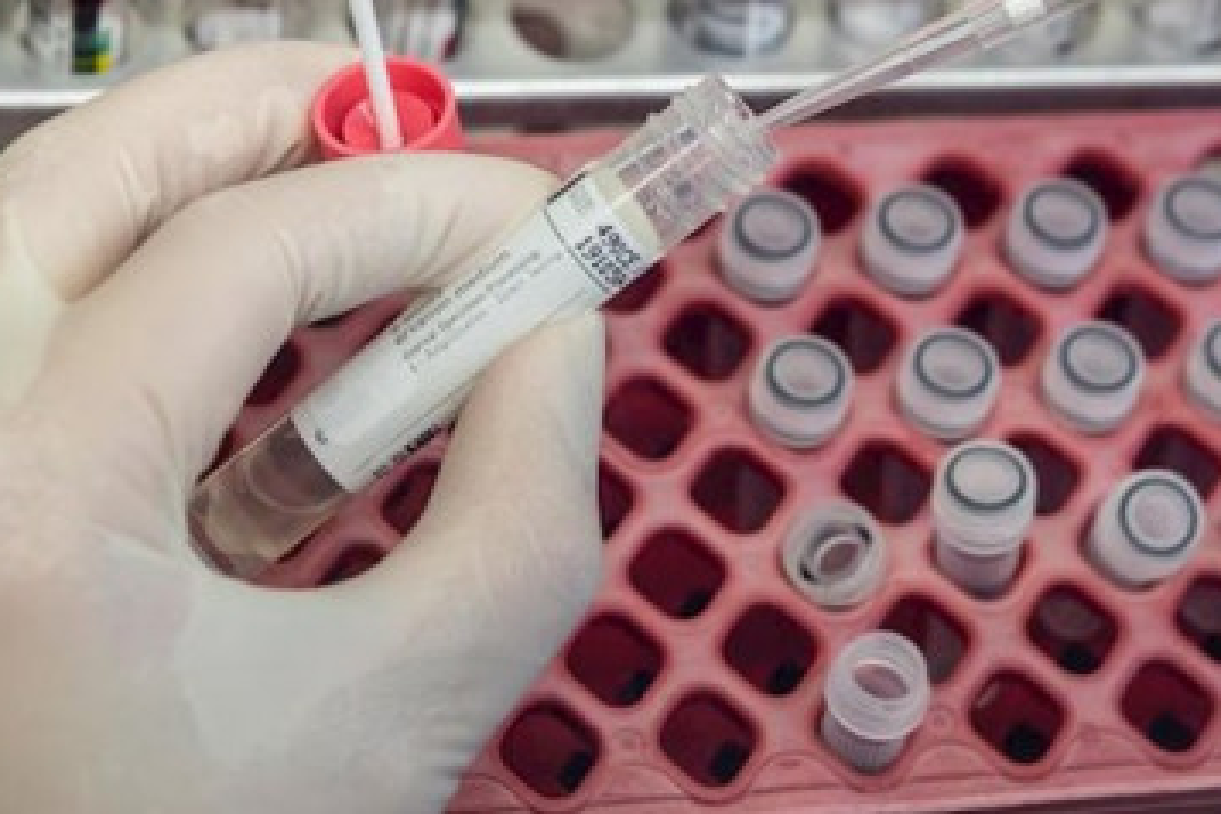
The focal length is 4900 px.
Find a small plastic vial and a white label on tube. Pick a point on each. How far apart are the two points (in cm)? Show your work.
Small plastic vial: at (483, 323), depth ≈ 64.7 cm
White label on tube: at (466, 336), depth ≈ 64.7 cm
Difference in the image plane ≈ 0.3 cm
Depth difference = 64.7 - 64.7 = 0.0 cm
Straight-line distance = √(difference in the image plane² + depth difference²) = √(0.3² + 0.0²) = 0.3 cm
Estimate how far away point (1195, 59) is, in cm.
77.3
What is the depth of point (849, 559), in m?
0.702
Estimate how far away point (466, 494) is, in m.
0.643
